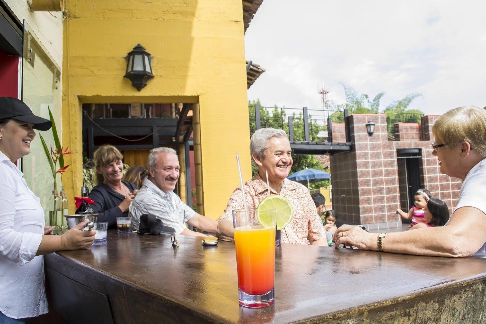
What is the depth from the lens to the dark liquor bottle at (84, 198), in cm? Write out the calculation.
Edge pixels: (84, 186), (84, 214)
True span parallel to the image plane ≈ 16.8 cm
Apparent span = 214 − 186 = 28 px
Focal length ≈ 360 px
Distance from the camera = focal length × true span ÷ apparent span = 360 × 16.8 ÷ 28 = 216.0 cm
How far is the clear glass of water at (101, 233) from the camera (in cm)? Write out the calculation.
Edge pixels: (101, 222), (100, 244)
True span parallel to the image plane ≈ 11.2 cm
Apparent span = √((101 − 100)² + (244 − 222)²) = 22 px
Distance from the camera = focal length × true span ÷ apparent span = 360 × 11.2 ÷ 22 = 183.3 cm
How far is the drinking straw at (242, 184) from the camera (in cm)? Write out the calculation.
Edge pixels: (237, 153), (246, 209)
True span parallel to the image plane ≈ 14.9 cm
Apparent span = √((246 − 237)² + (209 − 153)²) = 57 px
Distance from the camera = focal length × true span ÷ apparent span = 360 × 14.9 ÷ 57 = 94.1 cm
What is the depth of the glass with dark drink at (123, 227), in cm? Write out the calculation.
Edge pixels: (123, 217), (123, 235)
True span parallel to the image plane ≈ 11.7 cm
Apparent span = 235 − 217 = 18 px
Distance from the camera = focal length × true span ÷ apparent span = 360 × 11.7 ÷ 18 = 234.0 cm
